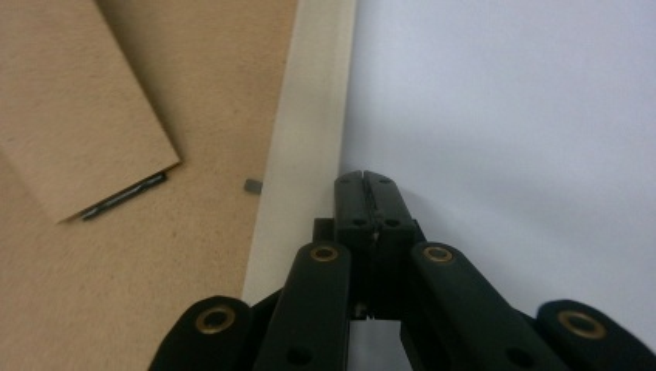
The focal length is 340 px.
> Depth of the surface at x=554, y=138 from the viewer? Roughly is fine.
approximately 0.13m
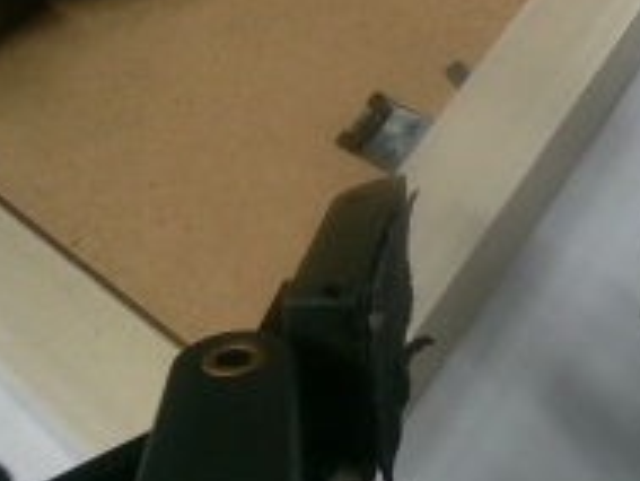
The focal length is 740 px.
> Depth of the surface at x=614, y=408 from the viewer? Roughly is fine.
approximately 0.12m
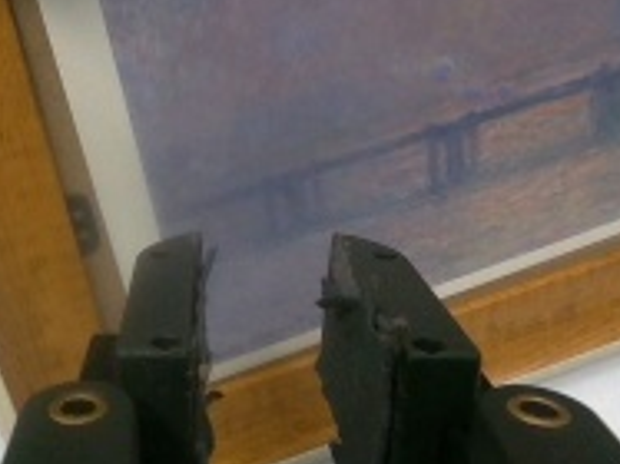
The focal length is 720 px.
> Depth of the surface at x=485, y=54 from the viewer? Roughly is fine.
approximately 0.14m
